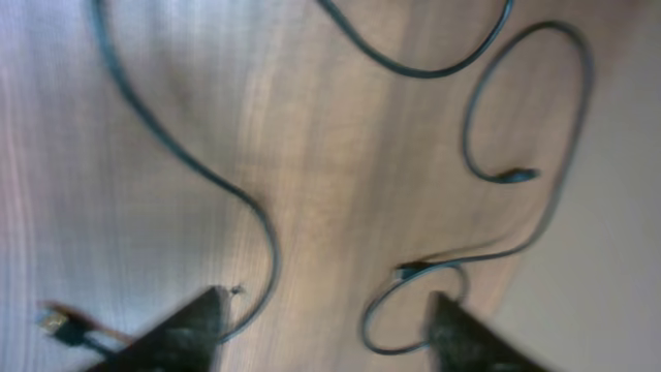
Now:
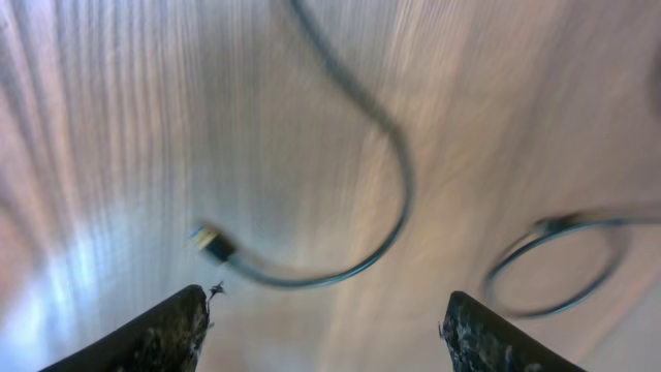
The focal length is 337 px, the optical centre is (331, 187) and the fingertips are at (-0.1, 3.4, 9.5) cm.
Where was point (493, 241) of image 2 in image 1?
[361, 288]
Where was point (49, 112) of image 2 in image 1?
out of view
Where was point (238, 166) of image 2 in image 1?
[93, 243]
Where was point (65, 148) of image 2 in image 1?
out of view
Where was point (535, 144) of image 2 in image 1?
[383, 203]
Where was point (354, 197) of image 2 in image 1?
[223, 261]
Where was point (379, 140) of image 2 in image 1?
[241, 209]
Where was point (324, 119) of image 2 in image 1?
[185, 192]
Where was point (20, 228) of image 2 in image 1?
out of view
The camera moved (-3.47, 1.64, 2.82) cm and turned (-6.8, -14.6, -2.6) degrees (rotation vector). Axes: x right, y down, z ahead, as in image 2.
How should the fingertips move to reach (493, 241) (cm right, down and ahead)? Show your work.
In image 1: (361, 288)
Lens distortion: small
Without the rotation = (361, 288) rotated by (6.8, 14.6, 2.6) degrees = (445, 253)
Shift in x = 445 - 493 = -48 px
Pixels from centre = 445 - 331 = 114 px
Depth = (focal length * move right - pixels from centre * move ahead) / shift = (337 * (-3.47) - 114 * 2.82) / (-48) = (-1169.39 - 321.48) / (-48) = -1490.87 / (-48) = 31.1 cm
Right of the camera ~ 15.1 cm
Down from the camera ~ 5.0 cm
From the fingertips = (right, down, depth) - fingertips = (15.1, 5.0, 31.1) - (-0.1, 3.4, 9.5) = (15.2, 1.6, 21.6) cm
Would the fingertips close on that exact spot? no
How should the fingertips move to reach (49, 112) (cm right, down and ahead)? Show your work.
In image 1: out of view, so can't triangulate
Depth ~ 18.9 cm
Right of the camera ~ -16.1 cm
Down from the camera ~ -4.3 cm
From the fingertips = (right, down, depth) - fingertips = (-16.1, -4.3, 18.9) - (-0.1, 3.4, 9.5) = (-16.0, -7.7, 9.4) cm
Would the fingertips close on that exact spot? no
